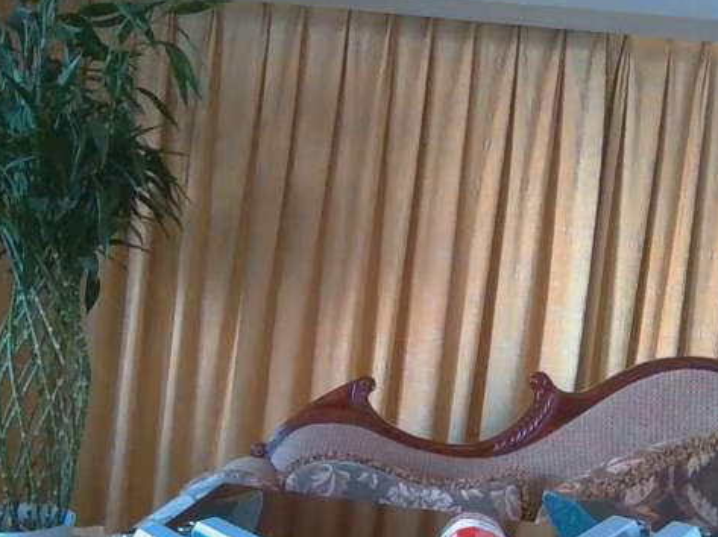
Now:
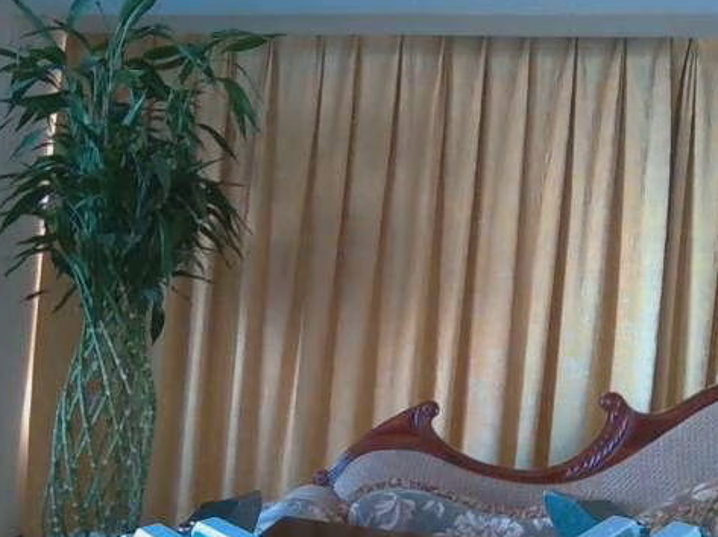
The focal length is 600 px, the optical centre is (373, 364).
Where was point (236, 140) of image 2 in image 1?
[177, 107]
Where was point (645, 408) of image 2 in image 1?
[570, 387]
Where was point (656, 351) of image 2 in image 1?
[582, 333]
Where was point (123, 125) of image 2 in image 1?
[56, 83]
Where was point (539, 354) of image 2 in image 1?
[474, 333]
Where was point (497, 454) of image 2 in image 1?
[430, 429]
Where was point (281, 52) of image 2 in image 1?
[225, 18]
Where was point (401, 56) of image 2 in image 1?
[348, 31]
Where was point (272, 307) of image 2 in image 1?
[212, 279]
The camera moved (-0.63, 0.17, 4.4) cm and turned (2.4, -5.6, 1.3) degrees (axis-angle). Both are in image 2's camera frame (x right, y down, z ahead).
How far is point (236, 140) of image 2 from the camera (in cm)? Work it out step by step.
Same point in image 1: (177, 107)
Lens distortion: small
With the camera's turn undone = (177, 107) rotated by (-2.4, 5.6, -1.3) degrees = (238, 146)
Shift in y = 146 - 140 = 6 px, too small to triangulate
Depth by eye ~ 255.2 cm
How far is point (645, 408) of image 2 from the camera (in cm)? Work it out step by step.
Same point in image 1: (570, 387)
Lens distortion: small
With the camera's turn undone = (570, 387) rotated by (-2.4, 5.6, -1.3) degrees = (639, 408)
Shift in x = 639 - 645 = -6 px, too small to triangulate
Depth by eye ~ 223.4 cm
